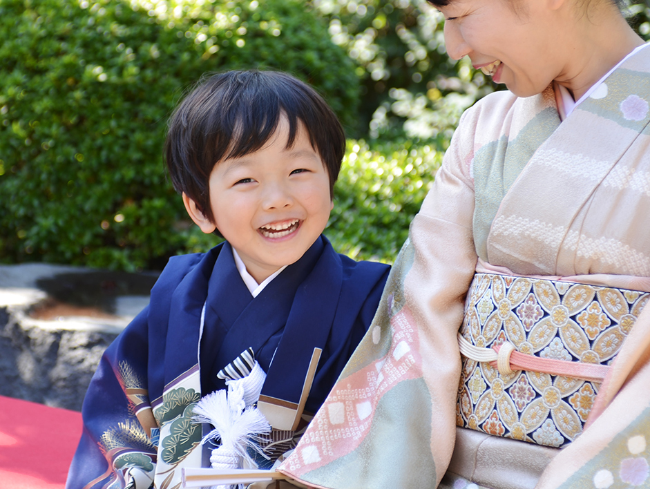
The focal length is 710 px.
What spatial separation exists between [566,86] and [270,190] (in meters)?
0.67

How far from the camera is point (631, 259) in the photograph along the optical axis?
4.16 feet

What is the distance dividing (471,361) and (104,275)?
290 centimetres

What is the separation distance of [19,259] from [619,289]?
431 centimetres

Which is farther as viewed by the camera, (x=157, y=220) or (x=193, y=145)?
(x=157, y=220)

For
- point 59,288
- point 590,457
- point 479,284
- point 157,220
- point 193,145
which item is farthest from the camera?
point 157,220

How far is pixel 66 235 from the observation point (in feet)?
14.1

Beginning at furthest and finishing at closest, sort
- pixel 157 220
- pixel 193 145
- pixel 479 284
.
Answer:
pixel 157 220 → pixel 193 145 → pixel 479 284

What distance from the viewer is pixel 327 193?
174cm

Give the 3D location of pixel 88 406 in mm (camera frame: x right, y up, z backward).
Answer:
(-607, -417, -1819)

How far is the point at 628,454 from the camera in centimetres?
115

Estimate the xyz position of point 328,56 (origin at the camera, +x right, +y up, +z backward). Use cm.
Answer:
(2, 120, -456)

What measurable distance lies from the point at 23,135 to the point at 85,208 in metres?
0.54

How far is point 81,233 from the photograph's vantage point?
4.28 m

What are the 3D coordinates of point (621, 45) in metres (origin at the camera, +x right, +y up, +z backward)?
(0.58, 0.39, -1.42)

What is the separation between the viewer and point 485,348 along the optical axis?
139 cm

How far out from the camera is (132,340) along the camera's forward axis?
1.81 metres

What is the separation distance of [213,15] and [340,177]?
1.35m

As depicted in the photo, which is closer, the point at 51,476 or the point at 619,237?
the point at 619,237

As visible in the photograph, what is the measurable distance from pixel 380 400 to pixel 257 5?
3455 millimetres

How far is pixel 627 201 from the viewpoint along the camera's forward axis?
1.27 m

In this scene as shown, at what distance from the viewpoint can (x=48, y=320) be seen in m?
3.09

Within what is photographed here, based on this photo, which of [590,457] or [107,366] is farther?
[107,366]
